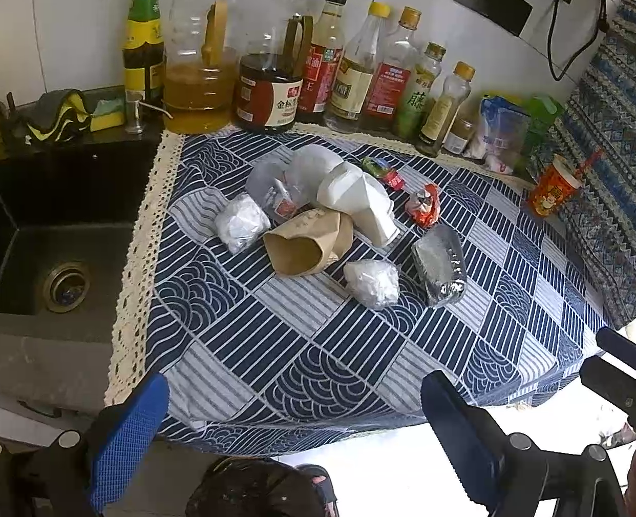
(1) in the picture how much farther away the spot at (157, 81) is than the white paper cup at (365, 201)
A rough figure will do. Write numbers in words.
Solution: one hundred three millimetres
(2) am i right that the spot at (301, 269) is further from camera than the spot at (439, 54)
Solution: no
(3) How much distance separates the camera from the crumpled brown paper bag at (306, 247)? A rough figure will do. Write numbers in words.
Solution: three hundred seven millimetres
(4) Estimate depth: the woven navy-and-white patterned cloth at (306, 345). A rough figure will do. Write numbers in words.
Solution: two hundred ninety millimetres
